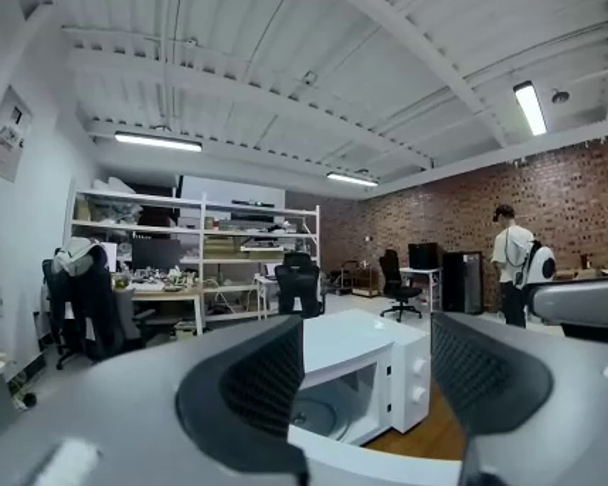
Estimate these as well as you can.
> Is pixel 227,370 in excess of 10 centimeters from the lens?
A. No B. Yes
A
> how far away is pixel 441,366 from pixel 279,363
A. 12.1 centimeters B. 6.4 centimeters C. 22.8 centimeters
B
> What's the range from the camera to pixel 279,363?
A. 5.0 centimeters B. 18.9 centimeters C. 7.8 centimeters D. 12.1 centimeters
C
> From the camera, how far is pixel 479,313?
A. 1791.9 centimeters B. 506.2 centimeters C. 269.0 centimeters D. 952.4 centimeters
C
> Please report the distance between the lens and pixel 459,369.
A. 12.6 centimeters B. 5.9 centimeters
B
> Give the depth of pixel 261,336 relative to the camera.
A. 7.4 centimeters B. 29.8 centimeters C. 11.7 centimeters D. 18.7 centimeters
A
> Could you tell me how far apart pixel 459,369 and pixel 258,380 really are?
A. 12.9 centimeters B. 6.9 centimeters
B
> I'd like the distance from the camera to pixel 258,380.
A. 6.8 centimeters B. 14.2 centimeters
A
